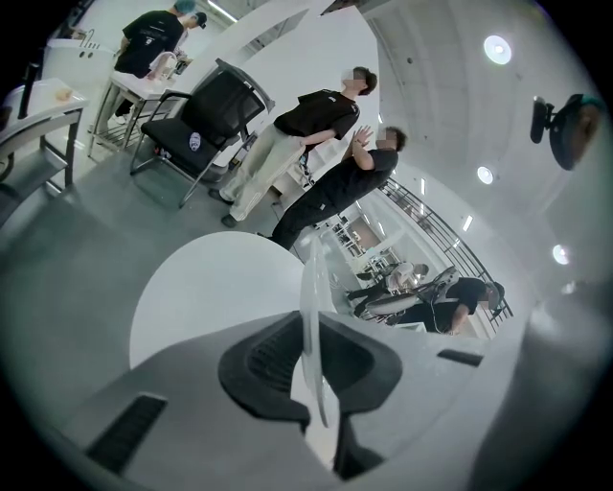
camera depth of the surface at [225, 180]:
1.65 m
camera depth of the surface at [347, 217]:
5.86 m
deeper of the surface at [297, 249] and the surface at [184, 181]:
the surface at [297, 249]
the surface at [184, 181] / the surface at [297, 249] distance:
1.74 m
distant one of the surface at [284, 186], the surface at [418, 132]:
the surface at [418, 132]
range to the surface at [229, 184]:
1.31 m
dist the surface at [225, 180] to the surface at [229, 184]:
0.47 m
